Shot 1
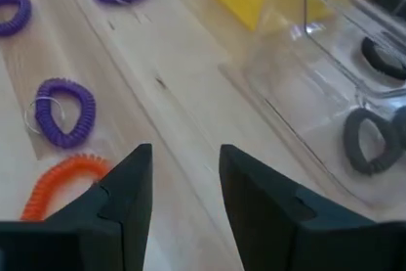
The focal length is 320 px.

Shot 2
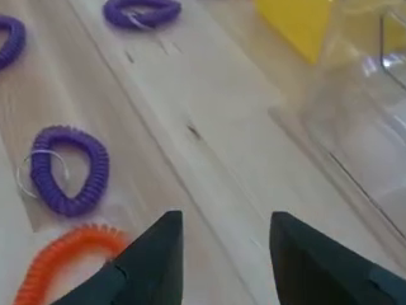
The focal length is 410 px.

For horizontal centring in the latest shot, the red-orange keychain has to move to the right.
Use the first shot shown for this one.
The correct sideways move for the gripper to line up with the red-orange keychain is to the left.
